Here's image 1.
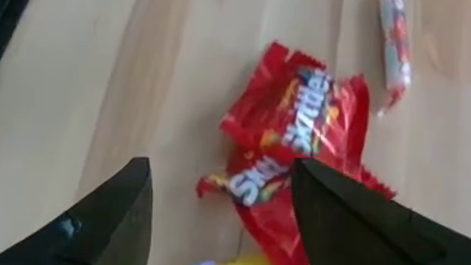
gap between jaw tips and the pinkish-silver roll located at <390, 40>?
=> 18.0 cm
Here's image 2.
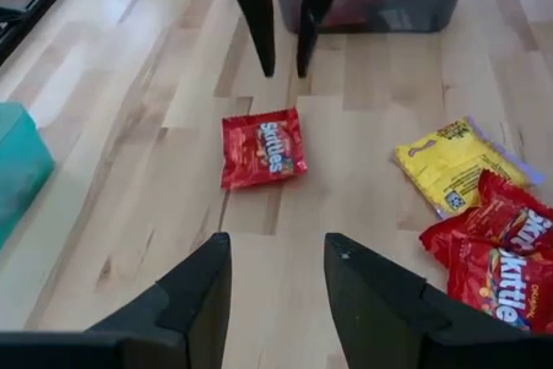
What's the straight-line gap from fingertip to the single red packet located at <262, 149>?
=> 23.1 cm
